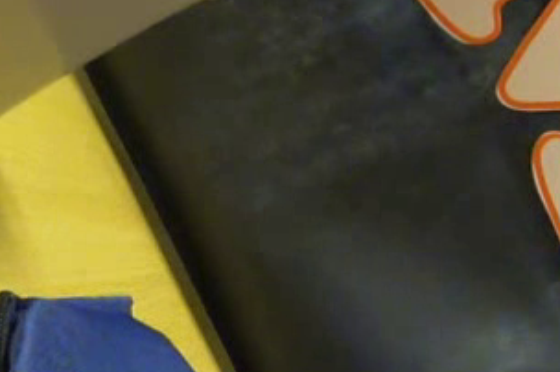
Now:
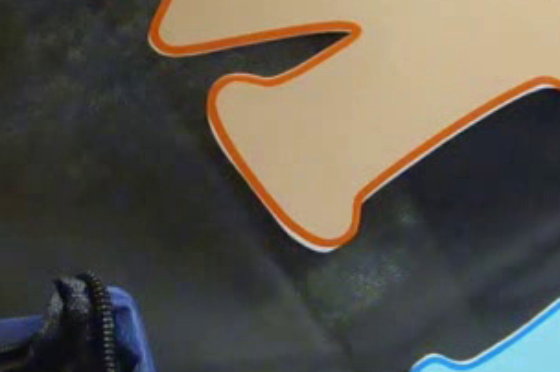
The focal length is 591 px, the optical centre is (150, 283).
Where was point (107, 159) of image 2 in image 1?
[446, 185]
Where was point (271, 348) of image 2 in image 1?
[543, 365]
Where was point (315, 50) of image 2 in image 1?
out of view
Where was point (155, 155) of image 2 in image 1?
[487, 188]
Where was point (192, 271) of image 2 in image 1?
[497, 290]
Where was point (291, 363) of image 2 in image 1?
out of view
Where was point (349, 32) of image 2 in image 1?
out of view
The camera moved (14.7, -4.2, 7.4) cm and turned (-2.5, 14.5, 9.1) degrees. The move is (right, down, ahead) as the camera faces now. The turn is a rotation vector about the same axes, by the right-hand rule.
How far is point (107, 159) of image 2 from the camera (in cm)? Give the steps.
In image 1: (446, 185)
Lens distortion: too large to triangulate
Depth ≈ 43.5 cm
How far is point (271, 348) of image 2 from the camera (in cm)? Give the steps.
In image 1: (543, 365)
Lens distortion: too large to triangulate
Depth ≈ 45.7 cm
